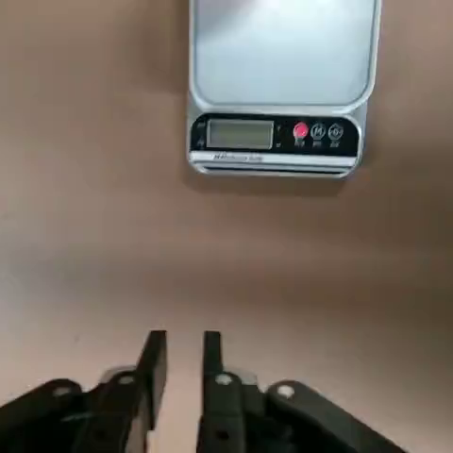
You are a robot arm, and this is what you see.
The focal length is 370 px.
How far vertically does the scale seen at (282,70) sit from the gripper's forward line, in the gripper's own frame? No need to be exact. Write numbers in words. Up by sixteen centimetres
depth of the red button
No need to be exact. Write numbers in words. Thirty-one centimetres
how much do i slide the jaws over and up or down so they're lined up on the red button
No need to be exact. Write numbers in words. Right by nine centimetres, then up by twelve centimetres
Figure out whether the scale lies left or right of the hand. Right
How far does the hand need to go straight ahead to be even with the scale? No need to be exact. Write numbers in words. Fifteen centimetres
